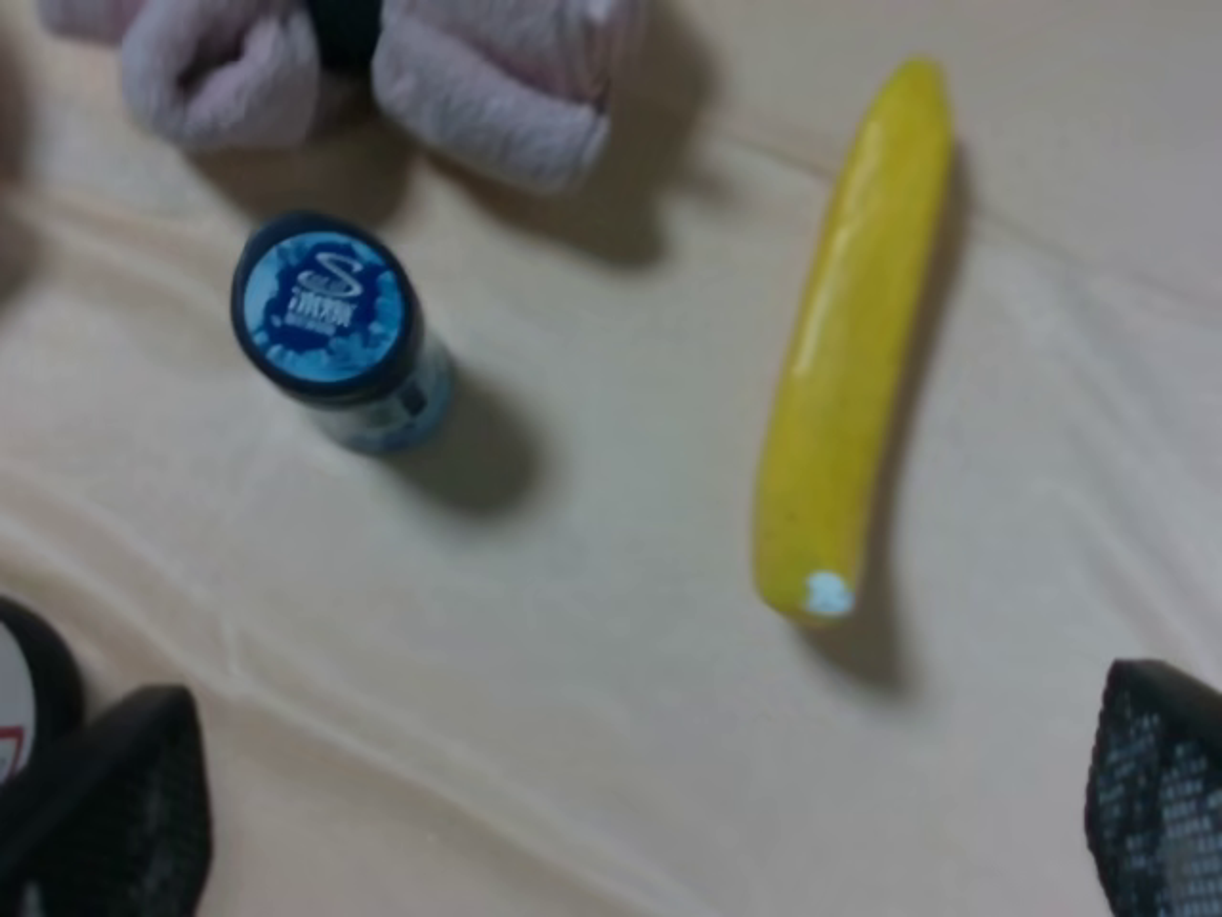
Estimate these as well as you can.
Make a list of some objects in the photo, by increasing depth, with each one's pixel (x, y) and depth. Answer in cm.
- small blue bottle: [319, 304], 30.5 cm
- pink plush toy: [516, 92], 34.1 cm
- yellow banana: [825, 449], 34.1 cm

